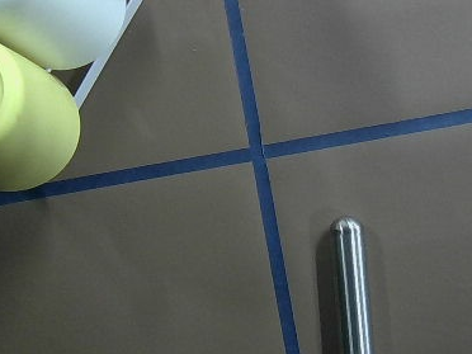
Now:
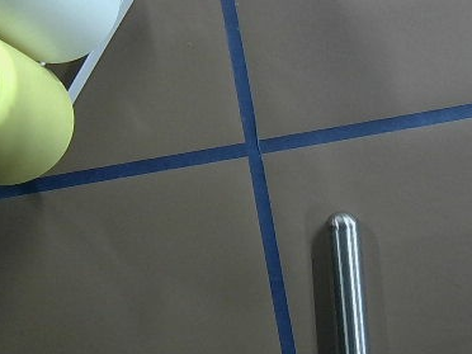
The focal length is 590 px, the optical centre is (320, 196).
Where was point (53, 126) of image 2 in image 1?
[60, 132]
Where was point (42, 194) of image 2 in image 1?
[49, 199]
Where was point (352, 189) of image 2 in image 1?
[356, 193]
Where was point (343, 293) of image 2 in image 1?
[347, 297]
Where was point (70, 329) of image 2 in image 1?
[76, 333]
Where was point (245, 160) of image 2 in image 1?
[250, 165]
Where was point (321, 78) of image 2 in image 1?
[325, 82]
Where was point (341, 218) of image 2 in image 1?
[346, 223]
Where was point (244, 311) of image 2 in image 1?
[249, 315]
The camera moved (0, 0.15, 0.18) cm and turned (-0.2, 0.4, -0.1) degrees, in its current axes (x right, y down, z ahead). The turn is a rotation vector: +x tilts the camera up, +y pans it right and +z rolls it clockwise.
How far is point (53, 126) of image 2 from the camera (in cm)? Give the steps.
Same point in image 1: (60, 132)
Lens distortion: small
Without the rotation = (60, 132) rotated by (0.2, -0.4, 0.1) degrees = (55, 129)
Disparity in y = 129 - 126 = 3 px, too small to triangulate
Depth by eye ~ 30.9 cm
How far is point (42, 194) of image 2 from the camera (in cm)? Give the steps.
Same point in image 1: (49, 199)
Lens distortion: small
Without the rotation = (49, 199) rotated by (0.2, -0.4, 0.1) degrees = (44, 196)
Disparity in x = 44 - 42 = 2 px, too small to triangulate
Depth by eye ~ 41.1 cm
